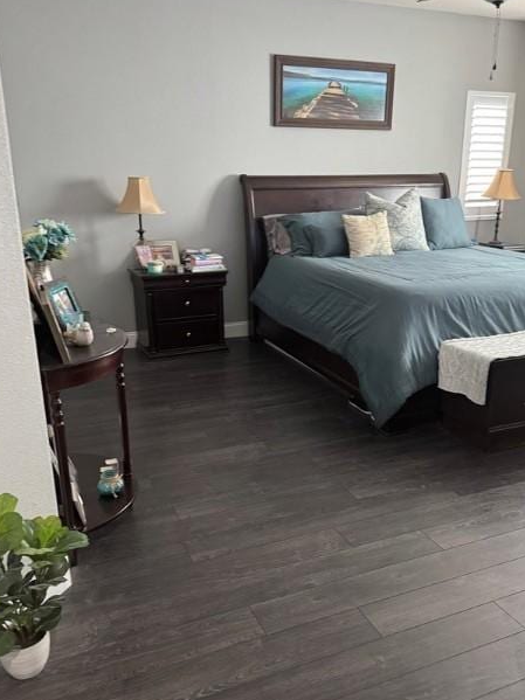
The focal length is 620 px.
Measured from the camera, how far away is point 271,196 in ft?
17.1

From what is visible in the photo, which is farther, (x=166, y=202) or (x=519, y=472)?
(x=166, y=202)

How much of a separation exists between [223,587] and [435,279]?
2.33m

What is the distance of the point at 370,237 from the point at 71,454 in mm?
2779

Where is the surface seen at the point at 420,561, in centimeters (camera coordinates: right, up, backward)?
(61, -81, -232)

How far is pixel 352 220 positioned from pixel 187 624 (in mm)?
3527

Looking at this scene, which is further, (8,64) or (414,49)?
(414,49)

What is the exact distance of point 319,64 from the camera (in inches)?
205

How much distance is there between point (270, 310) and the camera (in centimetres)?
479

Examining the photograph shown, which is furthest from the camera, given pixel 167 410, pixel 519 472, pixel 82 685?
pixel 167 410

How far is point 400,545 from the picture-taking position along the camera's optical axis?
2.42m

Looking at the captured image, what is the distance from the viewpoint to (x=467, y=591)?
84.4 inches

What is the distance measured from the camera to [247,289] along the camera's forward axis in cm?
538

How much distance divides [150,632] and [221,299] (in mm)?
3304

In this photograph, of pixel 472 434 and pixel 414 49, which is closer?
pixel 472 434

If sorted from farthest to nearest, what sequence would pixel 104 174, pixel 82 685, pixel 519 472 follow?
1. pixel 104 174
2. pixel 519 472
3. pixel 82 685

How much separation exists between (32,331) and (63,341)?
0.30 meters

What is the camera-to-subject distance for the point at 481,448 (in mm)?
3126

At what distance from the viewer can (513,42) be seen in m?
5.93

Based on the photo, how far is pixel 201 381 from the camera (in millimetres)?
4320

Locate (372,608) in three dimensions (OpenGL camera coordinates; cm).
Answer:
(38, -89, -207)

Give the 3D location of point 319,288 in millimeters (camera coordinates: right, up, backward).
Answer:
(385, 412, -4156)

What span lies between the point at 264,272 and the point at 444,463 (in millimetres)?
2500
